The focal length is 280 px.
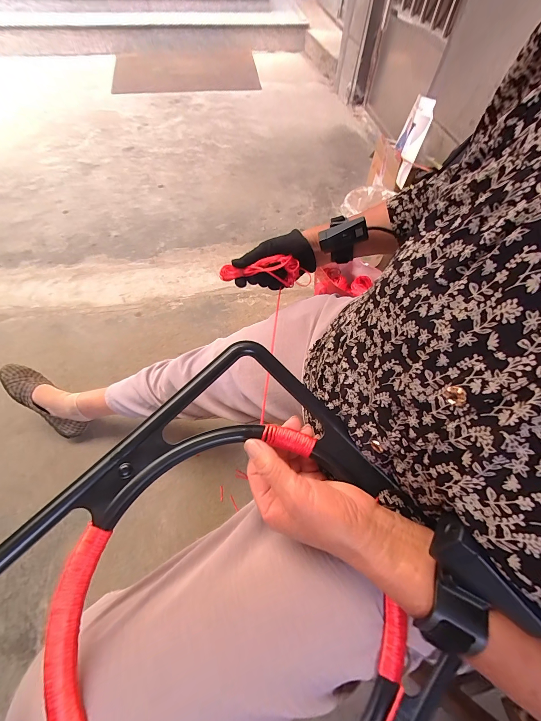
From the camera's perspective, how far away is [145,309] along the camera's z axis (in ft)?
3.496

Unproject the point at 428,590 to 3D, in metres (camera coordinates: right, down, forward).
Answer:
(0.111, 0.162, 0.198)

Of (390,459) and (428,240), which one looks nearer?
(428,240)

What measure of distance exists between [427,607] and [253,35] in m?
2.569

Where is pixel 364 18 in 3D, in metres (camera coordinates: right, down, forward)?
(0.471, -1.706, 1.403)

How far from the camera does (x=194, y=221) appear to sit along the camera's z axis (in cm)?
134.2

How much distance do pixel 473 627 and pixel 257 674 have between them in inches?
6.06

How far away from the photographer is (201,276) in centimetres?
116.0

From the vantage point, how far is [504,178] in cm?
16.9

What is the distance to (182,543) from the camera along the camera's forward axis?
2.258 feet

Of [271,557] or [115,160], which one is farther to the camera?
[115,160]

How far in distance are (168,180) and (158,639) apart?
72.22 inches

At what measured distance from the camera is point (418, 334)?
0.198 metres

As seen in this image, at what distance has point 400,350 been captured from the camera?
0.212 m

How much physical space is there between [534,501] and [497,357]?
76 mm

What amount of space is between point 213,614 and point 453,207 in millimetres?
358

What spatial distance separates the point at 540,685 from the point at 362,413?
19.5cm

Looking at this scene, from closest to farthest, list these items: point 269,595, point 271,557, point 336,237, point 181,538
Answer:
point 269,595 < point 271,557 < point 336,237 < point 181,538

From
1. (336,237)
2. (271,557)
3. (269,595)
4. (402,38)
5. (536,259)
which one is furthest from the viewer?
(402,38)

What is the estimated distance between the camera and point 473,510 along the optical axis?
6.74 inches

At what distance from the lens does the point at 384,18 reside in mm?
1338

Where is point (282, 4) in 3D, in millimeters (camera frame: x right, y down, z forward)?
(66, -2036, 1606)

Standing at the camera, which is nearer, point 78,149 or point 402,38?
point 402,38
